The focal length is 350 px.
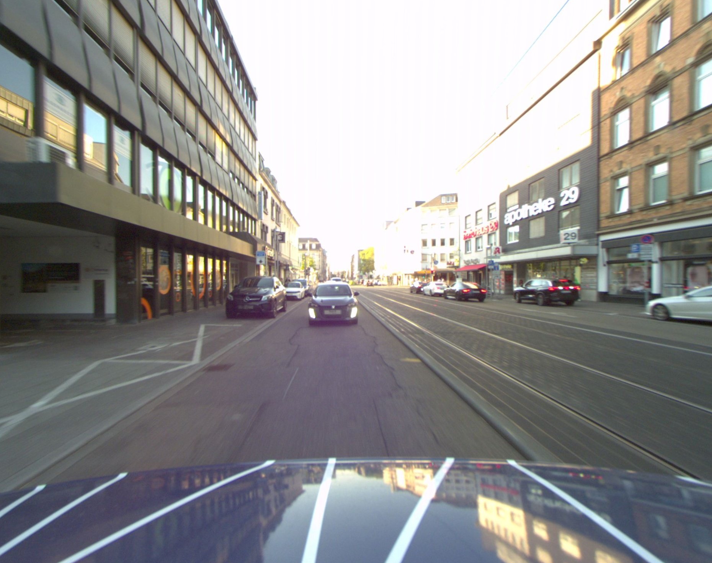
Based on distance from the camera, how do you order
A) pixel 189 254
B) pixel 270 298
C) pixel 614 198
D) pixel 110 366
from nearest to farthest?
pixel 110 366 → pixel 270 298 → pixel 189 254 → pixel 614 198

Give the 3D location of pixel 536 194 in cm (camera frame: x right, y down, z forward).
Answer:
(1463, -708, 2989)

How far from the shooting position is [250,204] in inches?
1048

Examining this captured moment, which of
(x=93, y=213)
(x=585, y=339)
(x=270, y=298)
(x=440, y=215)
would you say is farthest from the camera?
(x=440, y=215)

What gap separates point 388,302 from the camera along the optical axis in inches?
922

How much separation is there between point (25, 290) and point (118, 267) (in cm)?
329

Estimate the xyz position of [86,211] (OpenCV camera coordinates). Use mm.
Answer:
(-5689, -1463, 6924)

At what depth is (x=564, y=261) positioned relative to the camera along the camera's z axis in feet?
91.2

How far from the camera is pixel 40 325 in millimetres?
10714

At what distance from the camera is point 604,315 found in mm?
16897

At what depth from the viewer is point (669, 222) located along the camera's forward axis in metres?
18.1

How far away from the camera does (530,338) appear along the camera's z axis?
942cm

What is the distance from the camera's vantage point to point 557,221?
2693cm

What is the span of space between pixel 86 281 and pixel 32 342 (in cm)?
306

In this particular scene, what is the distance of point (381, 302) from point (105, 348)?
57.5 ft

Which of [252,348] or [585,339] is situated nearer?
[252,348]

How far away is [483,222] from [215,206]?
30.5 metres

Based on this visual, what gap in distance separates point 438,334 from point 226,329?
6.85m

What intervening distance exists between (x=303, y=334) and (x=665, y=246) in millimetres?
19388

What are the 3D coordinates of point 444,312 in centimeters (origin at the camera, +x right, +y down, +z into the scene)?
(406, 146, 1669)

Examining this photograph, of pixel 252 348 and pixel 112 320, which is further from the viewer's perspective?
pixel 112 320

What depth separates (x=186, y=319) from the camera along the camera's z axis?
45.9 feet

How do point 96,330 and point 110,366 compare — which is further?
point 96,330
